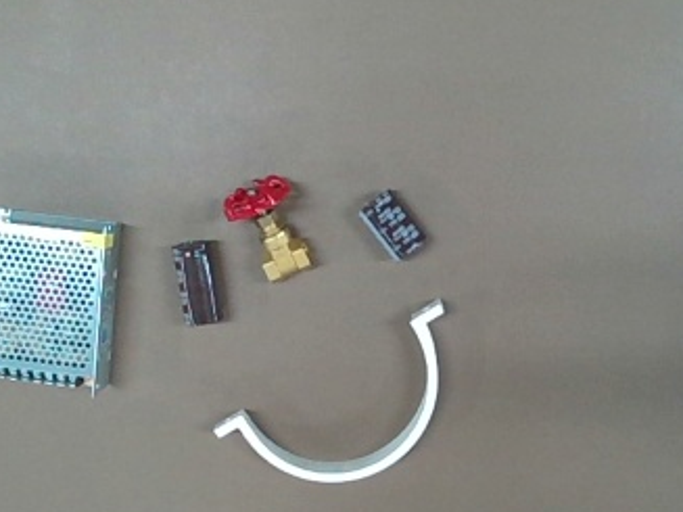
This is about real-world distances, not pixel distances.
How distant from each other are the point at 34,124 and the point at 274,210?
0.196 m

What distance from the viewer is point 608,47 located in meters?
0.596

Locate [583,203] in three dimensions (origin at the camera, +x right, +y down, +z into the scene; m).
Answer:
(0.182, -0.039, 0.609)

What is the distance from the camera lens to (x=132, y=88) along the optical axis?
0.616 m

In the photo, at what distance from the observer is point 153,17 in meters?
0.610

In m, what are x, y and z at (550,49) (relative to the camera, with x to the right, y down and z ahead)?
(0.154, -0.152, 0.598)

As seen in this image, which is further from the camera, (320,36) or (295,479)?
(295,479)

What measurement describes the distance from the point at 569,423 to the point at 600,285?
111 millimetres

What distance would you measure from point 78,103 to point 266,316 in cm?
21.6

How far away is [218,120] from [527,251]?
10.01 inches

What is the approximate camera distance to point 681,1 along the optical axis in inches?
23.21

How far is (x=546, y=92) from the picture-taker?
1.973 ft

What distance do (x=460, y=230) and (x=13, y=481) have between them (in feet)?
1.358

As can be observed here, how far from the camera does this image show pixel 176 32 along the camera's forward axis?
0.610 metres

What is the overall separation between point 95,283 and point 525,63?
356 mm

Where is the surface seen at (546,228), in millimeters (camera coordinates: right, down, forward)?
(155, -20, 612)

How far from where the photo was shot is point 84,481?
0.653 meters

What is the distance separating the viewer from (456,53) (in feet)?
1.973

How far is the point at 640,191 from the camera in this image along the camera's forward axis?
0.606 metres

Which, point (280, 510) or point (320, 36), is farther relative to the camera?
point (280, 510)
